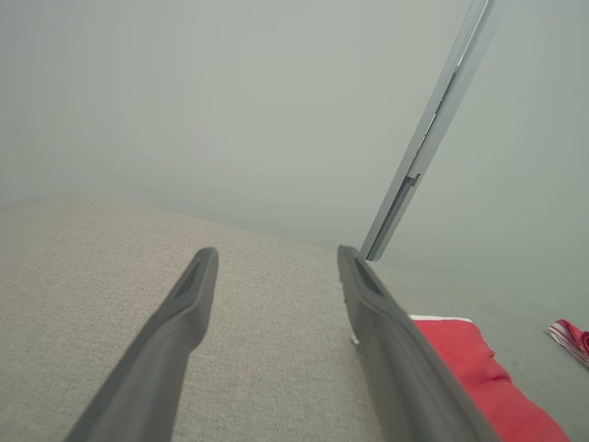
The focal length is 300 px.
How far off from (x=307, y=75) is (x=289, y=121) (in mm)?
102

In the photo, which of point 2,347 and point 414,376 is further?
point 2,347

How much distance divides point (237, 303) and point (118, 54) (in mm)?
599

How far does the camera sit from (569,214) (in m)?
0.856

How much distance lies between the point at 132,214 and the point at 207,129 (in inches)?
12.95

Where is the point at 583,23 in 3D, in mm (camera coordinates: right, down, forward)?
(634, -434, 666)

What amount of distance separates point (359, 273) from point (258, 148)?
662mm

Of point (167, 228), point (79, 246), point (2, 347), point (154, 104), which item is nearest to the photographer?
point (2, 347)

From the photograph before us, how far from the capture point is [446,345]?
10.89 inches

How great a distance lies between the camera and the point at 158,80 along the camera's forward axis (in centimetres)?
63.4

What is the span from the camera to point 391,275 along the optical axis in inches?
19.48

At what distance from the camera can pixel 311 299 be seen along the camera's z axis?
1.156 ft

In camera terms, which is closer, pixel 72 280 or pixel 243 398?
pixel 243 398

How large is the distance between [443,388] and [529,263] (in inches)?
43.30

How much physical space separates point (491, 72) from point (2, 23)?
1.032m

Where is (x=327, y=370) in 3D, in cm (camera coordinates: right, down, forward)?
(2.9, 13.2, 26.2)

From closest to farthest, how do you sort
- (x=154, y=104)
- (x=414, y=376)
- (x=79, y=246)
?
(x=414, y=376) → (x=79, y=246) → (x=154, y=104)

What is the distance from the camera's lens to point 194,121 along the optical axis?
2.219ft

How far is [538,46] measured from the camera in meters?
0.684

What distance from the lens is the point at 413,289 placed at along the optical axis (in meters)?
0.472

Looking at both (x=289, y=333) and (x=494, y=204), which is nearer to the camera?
(x=289, y=333)

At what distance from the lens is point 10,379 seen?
7.04 inches

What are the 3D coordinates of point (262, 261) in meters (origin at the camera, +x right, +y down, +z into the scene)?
(-0.044, 0.055, 0.406)
